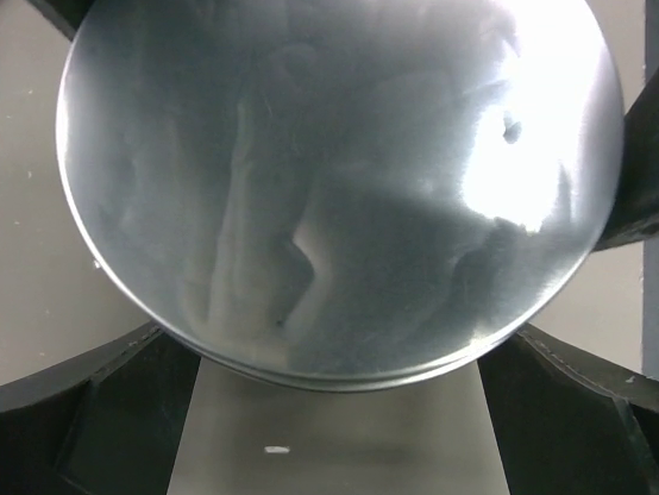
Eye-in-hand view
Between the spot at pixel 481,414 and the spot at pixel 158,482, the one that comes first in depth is the spot at pixel 158,482.
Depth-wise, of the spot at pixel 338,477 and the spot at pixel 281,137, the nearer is the spot at pixel 281,137.
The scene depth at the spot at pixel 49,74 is 18.6 centimeters.
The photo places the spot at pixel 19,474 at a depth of 6.6 centimeters.
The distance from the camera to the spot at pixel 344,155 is 7.1 centimeters.
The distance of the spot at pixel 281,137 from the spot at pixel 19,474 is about 6.2 centimeters.
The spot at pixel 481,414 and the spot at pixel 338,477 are 5.1 centimeters apart.
